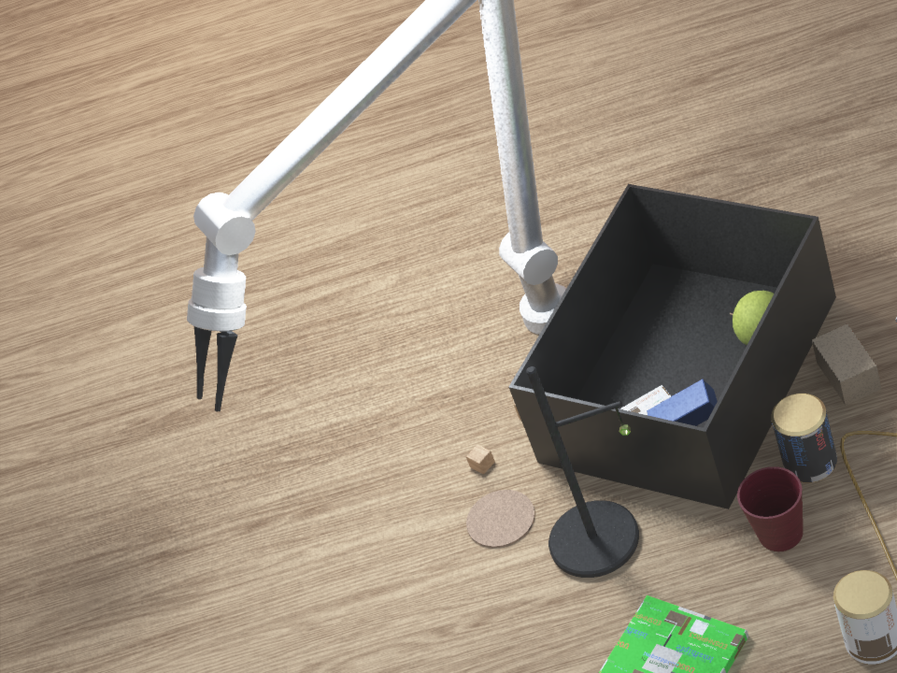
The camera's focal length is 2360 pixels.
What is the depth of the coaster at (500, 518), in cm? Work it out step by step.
True size ≈ 9.9 cm
Edge pixels: (468, 531), (533, 505)
Size in the image = √((533 - 468)² + (531 - 505)²) = 70 px
Depth = focal length · true size / size in the image = 2360 · 9.9 / 70 = 333.8 cm
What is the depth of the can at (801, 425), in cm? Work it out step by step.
True size ≈ 12.6 cm
Edge pixels: (793, 394), (815, 481)
Size in the image = √((815 - 793)² + (481 - 394)²) = 90 px
Depth = focal length · true size / size in the image = 2360 · 12.6 / 90 = 330.4 cm
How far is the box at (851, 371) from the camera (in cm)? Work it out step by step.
True size ≈ 10.4 cm
Edge pixels: (826, 333), (867, 395)
Size in the image = √((867 - 826)² + (395 - 333)²) = 74 px
Depth = focal length · true size / size in the image = 2360 · 10.4 / 74 = 331.7 cm
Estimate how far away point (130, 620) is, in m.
3.38
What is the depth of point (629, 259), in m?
3.49
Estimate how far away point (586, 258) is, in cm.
337.3
